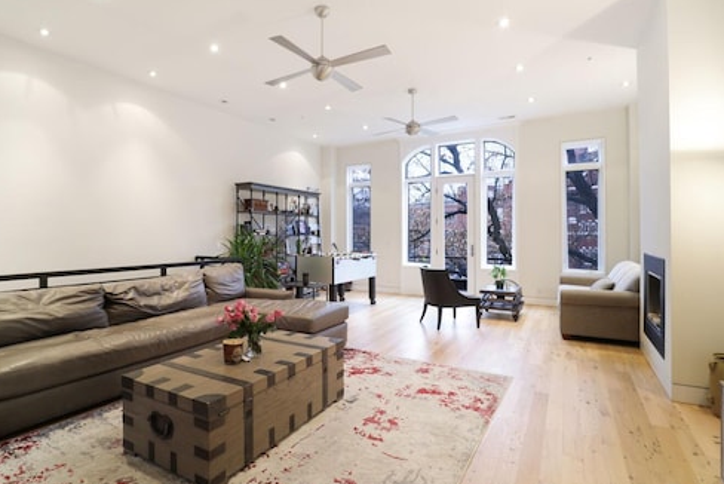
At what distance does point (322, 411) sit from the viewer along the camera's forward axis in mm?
2916

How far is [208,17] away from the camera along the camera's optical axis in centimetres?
352

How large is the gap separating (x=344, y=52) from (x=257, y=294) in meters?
3.02

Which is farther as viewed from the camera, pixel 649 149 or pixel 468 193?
pixel 468 193

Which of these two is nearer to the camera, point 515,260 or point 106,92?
point 106,92

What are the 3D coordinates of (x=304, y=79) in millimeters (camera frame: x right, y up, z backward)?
(-763, 2123, -5049)

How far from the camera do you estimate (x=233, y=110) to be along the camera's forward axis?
20.9ft

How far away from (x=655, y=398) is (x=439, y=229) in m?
5.16

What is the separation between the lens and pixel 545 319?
6.25 m

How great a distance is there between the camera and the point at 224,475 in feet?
6.71

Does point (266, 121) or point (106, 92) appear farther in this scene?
point (266, 121)

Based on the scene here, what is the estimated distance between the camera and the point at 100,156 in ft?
15.1

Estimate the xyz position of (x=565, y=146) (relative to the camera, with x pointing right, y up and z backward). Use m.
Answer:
(3.51, 1.68, -7.24)

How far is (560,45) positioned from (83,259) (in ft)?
19.4

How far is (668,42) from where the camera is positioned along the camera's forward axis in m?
3.36

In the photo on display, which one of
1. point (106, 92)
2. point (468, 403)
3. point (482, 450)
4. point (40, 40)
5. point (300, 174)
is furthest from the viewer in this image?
point (300, 174)

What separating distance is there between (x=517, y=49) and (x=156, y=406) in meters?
4.73

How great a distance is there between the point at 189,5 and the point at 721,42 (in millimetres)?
4269

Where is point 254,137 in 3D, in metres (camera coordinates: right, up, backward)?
(-2.01, 1.94, -7.09)

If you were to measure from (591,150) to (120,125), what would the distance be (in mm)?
7369

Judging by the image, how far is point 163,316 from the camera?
12.2ft

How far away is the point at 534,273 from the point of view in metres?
7.50

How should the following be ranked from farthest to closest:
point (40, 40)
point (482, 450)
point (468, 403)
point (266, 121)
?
point (266, 121), point (40, 40), point (468, 403), point (482, 450)
